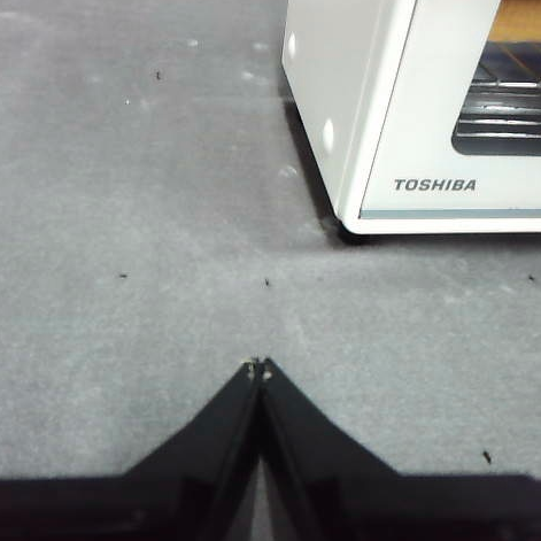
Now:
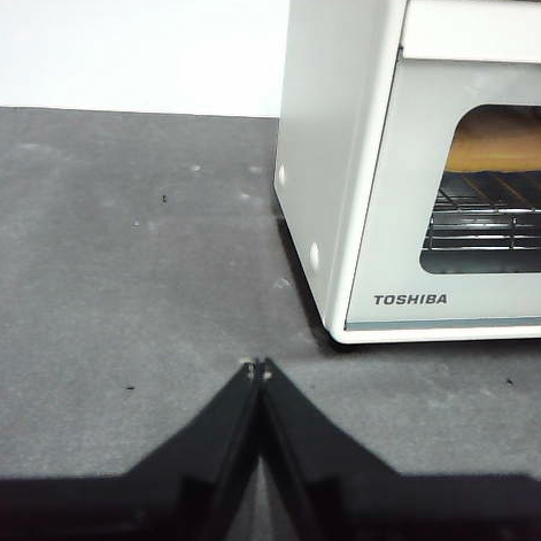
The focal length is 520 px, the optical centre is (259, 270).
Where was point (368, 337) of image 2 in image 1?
[383, 227]
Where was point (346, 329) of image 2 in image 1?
[360, 217]
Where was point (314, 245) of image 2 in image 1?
[328, 122]
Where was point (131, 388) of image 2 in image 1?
[124, 276]
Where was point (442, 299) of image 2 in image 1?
[471, 185]
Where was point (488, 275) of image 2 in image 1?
[525, 158]
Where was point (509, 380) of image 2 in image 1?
[530, 277]
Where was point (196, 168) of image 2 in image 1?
[194, 43]
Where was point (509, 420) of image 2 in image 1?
[529, 318]
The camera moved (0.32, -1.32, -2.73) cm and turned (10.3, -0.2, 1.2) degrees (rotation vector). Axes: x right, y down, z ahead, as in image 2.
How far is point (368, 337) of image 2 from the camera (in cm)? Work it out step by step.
Match in image 1: (383, 227)
Lens distortion: small
Corrected for the turn = (383, 227) rotated by (-10.3, 0.2, -1.2) degrees = (385, 318)
Shift in y = 318 - 337 = -19 px
Pixels from centre = 318 - 270 = 48 px
Depth = (focal length * move down - pixels from centre * move ahead) / shift = (520 * (-1.32) - 48 * (-2.73)) / (-19) = (-686.4 - (-131.04)) / (-19) = -555.36 / (-19) = 29.2 cm
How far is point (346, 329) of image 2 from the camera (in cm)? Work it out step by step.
Match in image 1: (360, 217)
Lens distortion: small
Corrected for the turn = (360, 217) rotated by (-10.3, 0.2, -1.2) degrees = (361, 309)
Shift in y = 309 - 329 = -20 px
Pixels from centre = 309 - 270 = 39 px
Depth = (focal length * move down - pixels from centre * move ahead) / shift = (520 * (-1.32) - 39 * (-2.73)) / (-20) = (-686.4 - (-106.47)) / (-20) = -579.93 / (-20) = 29.0 cm
